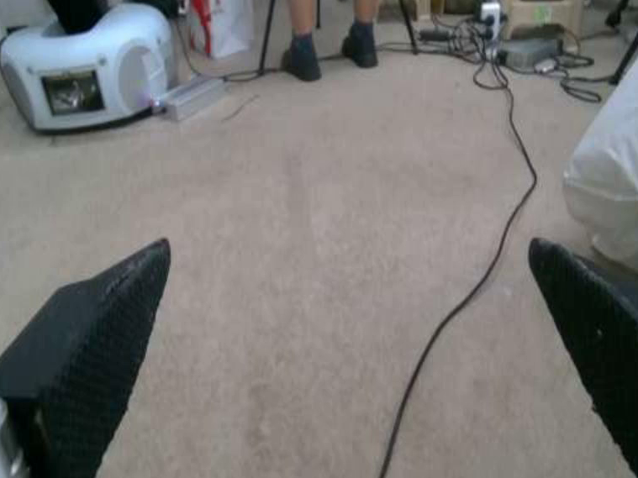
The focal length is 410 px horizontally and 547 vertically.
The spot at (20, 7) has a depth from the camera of 226 cm.
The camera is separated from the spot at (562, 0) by 173 cm.
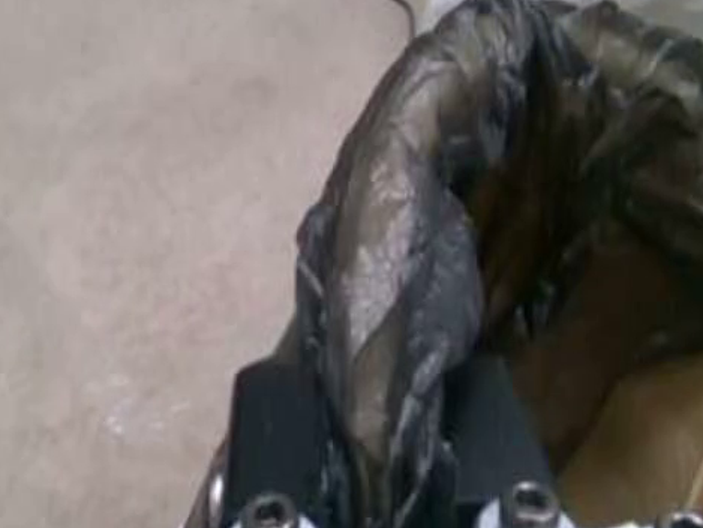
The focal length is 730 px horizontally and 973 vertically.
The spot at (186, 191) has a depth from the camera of 101 cm.
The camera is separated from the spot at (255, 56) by 125 cm.
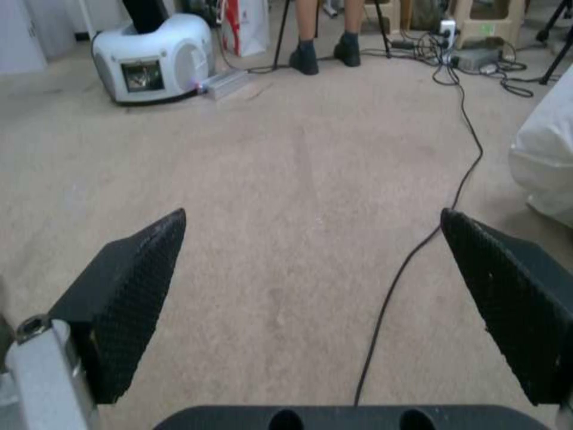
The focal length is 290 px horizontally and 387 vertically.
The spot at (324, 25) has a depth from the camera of 249 cm.
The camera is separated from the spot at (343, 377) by 50 cm.
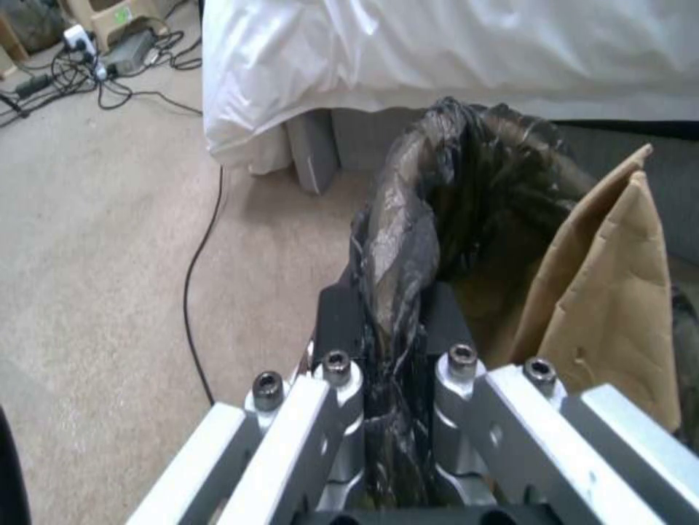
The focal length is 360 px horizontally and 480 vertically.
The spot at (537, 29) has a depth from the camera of 45 cm.
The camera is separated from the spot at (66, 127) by 138 cm.
